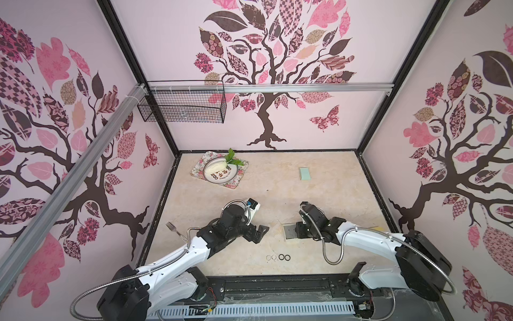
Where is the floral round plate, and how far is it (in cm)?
(217, 170), 109.4 cm
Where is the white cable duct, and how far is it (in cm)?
(275, 309), 71.4 cm
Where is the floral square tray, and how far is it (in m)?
(213, 167), 1.082 m
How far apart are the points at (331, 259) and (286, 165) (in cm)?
54.4
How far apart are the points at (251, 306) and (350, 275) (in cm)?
37.6
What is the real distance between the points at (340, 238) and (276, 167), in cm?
62.8
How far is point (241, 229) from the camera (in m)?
0.69
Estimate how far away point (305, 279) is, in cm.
78.3
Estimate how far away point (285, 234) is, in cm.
85.7
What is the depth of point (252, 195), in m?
1.03
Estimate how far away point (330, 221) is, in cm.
65.6
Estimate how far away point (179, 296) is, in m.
0.57
